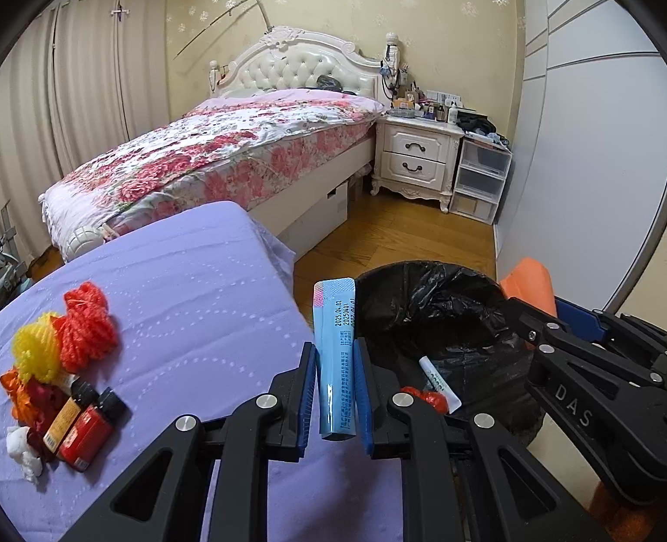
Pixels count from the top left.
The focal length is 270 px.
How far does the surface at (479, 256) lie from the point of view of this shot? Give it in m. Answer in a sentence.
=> That's 1.276 metres.
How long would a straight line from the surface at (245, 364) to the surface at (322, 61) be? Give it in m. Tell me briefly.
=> Roughly 2.211 metres in a straight line.
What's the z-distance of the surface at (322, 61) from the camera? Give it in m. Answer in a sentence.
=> The camera is 1.590 metres from the surface at (322, 61).
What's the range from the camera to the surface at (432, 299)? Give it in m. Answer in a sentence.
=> The depth is 0.332 metres.
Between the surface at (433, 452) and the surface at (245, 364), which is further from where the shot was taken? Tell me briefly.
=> The surface at (245, 364).
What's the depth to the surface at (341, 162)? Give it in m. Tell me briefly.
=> Close to 1.256 metres.
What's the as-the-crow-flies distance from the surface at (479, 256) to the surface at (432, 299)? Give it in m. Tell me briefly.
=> Roughly 1.152 metres.
